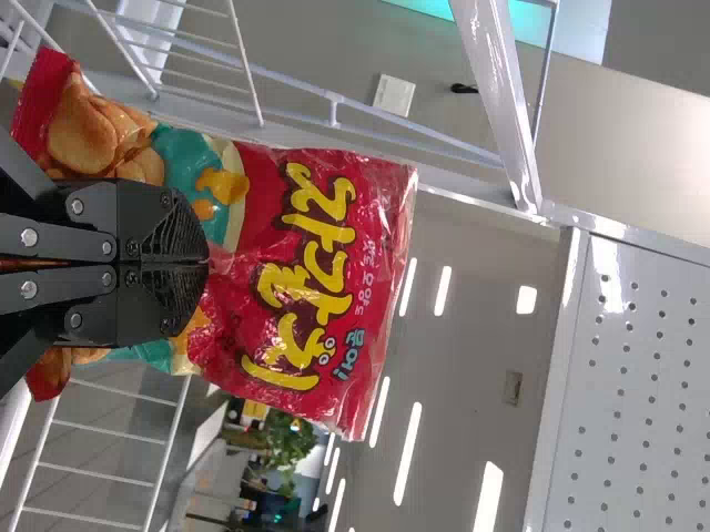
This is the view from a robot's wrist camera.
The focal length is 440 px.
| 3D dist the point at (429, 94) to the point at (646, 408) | 4.3 ft |
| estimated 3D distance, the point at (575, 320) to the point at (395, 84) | 4.2 ft |
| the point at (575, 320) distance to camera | 1.0 ft |
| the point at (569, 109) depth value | 4.9 ft |
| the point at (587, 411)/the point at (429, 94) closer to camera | the point at (587, 411) |
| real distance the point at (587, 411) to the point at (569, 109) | 4.7 ft |
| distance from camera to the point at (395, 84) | 4.7 ft |
